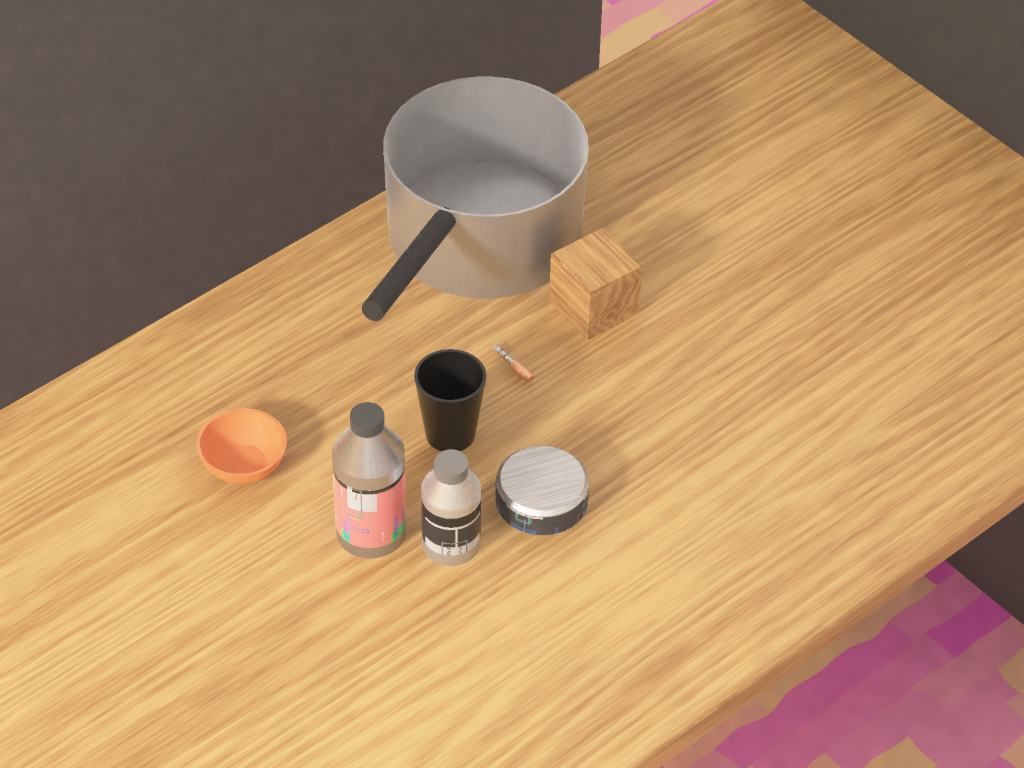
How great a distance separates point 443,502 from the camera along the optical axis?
2.497 meters

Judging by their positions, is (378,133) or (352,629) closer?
(352,629)

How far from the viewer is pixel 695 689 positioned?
2.467 meters

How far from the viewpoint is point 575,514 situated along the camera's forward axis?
8.440 feet

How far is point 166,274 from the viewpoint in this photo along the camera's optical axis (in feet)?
10.432

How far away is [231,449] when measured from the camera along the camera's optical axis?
2639 mm

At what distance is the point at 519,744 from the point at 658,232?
640 mm

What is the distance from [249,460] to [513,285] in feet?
1.078

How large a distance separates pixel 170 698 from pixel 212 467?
0.239 metres

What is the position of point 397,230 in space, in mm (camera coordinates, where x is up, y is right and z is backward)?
(150, -112, -2782)

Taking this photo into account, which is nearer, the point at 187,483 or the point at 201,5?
the point at 187,483

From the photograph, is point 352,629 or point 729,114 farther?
point 729,114

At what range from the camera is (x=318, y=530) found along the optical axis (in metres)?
2.581

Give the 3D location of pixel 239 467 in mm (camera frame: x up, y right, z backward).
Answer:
(-77, -252, -2625)

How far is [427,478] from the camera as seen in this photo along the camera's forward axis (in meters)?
2.511

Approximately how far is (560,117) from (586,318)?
22.2 cm

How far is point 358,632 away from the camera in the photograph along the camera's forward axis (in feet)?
8.213
